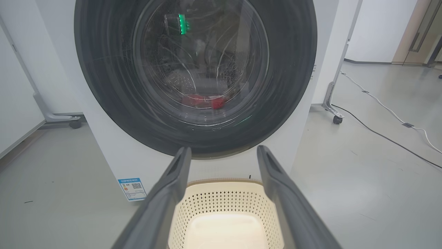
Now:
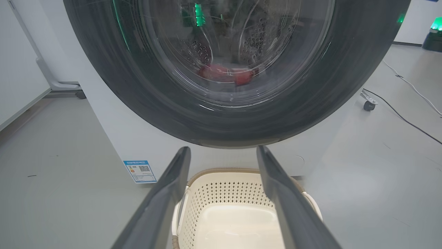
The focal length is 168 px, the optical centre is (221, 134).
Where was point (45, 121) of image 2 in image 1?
[39, 151]
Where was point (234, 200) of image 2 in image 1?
[219, 209]
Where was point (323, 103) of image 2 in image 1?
[279, 119]
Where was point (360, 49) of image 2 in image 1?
[297, 78]
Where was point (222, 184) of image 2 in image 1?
[207, 194]
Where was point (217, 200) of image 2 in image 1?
[204, 211]
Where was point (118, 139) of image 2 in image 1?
[114, 159]
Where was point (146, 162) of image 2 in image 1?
[138, 179]
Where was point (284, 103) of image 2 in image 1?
[249, 121]
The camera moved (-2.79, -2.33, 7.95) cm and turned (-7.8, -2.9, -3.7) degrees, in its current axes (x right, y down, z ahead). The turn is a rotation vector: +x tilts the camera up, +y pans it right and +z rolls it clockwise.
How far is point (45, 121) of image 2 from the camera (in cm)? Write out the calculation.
Match in image 1: (39, 151)
Lens distortion: too large to triangulate
Depth ≈ 76.6 cm
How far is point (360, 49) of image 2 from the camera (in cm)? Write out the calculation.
Match in image 1: (297, 78)
Lens distortion: too large to triangulate
Depth ≈ 25.7 cm
